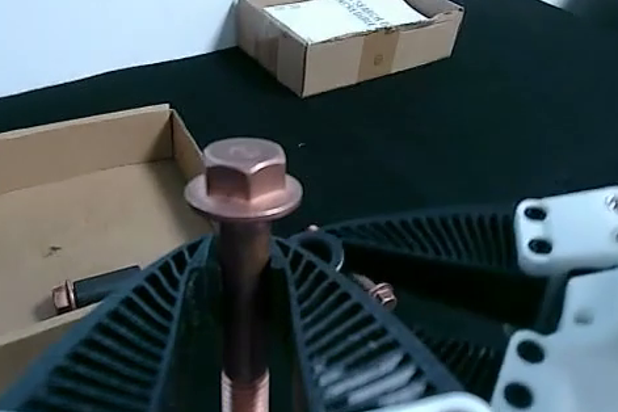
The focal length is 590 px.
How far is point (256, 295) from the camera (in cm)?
11.8
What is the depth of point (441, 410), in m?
0.076
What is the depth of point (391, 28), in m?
0.590
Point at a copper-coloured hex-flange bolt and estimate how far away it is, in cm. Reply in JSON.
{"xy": [243, 190], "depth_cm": 10.8}
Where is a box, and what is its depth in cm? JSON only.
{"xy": [310, 68], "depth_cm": 54.6}
